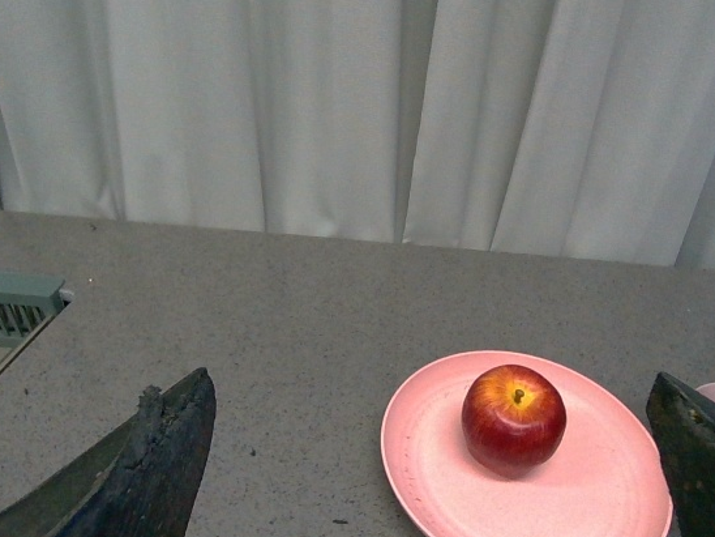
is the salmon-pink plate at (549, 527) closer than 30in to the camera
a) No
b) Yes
b)
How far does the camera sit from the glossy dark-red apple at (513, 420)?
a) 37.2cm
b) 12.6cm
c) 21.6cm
a)
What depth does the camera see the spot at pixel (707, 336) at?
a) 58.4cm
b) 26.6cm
a)
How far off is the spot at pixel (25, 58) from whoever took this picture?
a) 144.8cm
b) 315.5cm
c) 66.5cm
c)
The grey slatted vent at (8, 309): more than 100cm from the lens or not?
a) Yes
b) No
b)
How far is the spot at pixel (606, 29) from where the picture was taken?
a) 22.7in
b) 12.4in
a)
